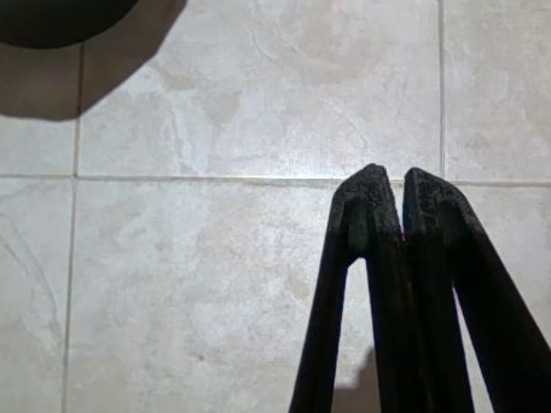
**Question:** The spot at pixel (x=151, y=38) — depth, in centimeters? Use a full sentence.
**Answer:** The estimated depth of the spot at pixel (x=151, y=38) from the camera is 67.4 centimeters.

**Question:** Taking depth into account, what's the distance between the spot at pixel (x=41, y=267) and the spot at pixel (x=276, y=180), in centimeters? Use a full sentence.
**Answer:** The estimated distance from the spot at pixel (x=276, y=180) to the spot at pixel (x=41, y=267) is 20.5 centimeters.

**Question:** Quick one: depth of the spot at pixel (x=249, y=97), in centimeters? Use a full sentence.
**Answer:** The spot at pixel (x=249, y=97) has a depth from the camera of 65.9 centimeters.

